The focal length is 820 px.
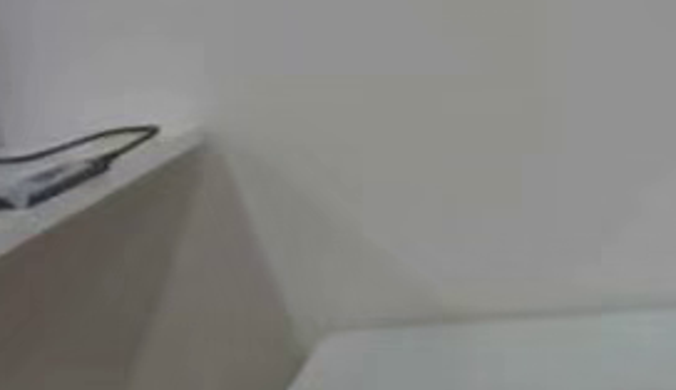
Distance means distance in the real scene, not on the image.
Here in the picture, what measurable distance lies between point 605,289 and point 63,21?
0.54 m

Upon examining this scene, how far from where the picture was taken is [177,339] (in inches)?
32.60

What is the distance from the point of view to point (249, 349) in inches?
31.73

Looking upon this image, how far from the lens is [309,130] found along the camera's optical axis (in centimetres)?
73.2

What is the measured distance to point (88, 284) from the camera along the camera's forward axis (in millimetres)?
843

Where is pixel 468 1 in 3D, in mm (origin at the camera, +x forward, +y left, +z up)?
(661, -108, 157)

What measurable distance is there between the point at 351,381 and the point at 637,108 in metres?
0.32

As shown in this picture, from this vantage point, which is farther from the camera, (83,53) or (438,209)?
(83,53)

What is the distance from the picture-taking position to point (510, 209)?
691 millimetres

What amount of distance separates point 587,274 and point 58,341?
53.7 centimetres

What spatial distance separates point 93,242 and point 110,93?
0.488 ft

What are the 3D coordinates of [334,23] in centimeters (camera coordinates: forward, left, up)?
(70.1, 0.0, 14.4)

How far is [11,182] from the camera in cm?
62.0

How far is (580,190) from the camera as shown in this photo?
66.8cm

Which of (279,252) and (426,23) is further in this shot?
(279,252)

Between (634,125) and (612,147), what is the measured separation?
2.5 cm

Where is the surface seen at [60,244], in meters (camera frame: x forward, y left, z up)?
(0.840, 0.267, -0.049)

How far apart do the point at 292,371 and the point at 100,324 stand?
20.3 cm

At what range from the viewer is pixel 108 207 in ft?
2.67

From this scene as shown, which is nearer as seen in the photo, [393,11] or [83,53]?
[393,11]

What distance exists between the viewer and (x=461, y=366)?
2.123 feet
